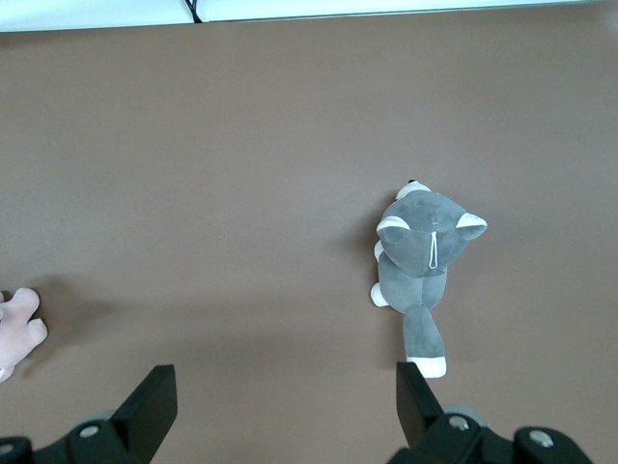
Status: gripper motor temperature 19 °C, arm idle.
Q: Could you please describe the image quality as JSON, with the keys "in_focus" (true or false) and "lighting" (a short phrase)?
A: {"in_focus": true, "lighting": "soft and fairly even"}
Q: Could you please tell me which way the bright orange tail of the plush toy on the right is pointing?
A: The tail is actually grey with a white tip, and it points toward the gripper at the bottom of the photo.
Q: In this photo, does the spot at x=17, y=330 lie less than 100 centimeters from the point the shot was taken from? Return JSON.
A: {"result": true}
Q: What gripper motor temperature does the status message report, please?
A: 19 °C
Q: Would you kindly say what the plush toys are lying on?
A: A plain brownish surface
Q: If I drew a straight line from the spot at x=15, y=169 to the spot at x=331, y=314, how long would it be (cm)? Return JSON.
A: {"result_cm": 58.1}
Q: distance the spot at x=488, y=226 and the spot at x=17, y=330
In cm, please. Return JSON.
A: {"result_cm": 76.3}
